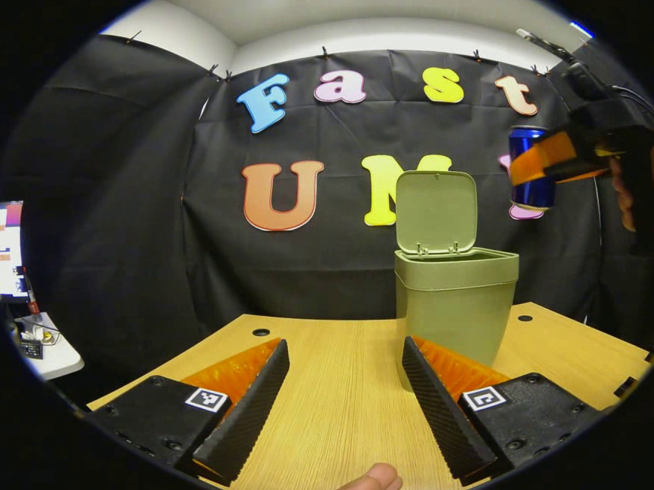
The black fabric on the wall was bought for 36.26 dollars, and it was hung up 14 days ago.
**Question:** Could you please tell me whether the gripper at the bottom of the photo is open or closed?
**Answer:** The gripper is open, with its two jaws spread well apart.

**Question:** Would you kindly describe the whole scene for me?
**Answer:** A wide-angle view looks past two black and orange gripper jaws over a light wooden surface, where a green container stands with its lid up. Behind it, black fabric covers the wall and is decorated with large colourful letters. On the right, another black and orange gripper holds a blue can, and part of a screen shows at the left edge.

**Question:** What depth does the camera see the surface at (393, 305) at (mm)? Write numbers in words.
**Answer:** Seven hundred sixty millimetres

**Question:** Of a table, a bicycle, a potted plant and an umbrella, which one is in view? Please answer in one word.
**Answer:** Table

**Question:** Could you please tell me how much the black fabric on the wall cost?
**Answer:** The black fabric on the wall cost 36.26 dollars.

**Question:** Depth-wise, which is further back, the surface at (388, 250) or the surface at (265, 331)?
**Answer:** The surface at (388, 250)

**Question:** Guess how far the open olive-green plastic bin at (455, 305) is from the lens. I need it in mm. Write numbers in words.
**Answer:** Two hundred eighty millimetres

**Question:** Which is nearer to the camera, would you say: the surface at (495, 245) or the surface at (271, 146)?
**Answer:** The surface at (495, 245)

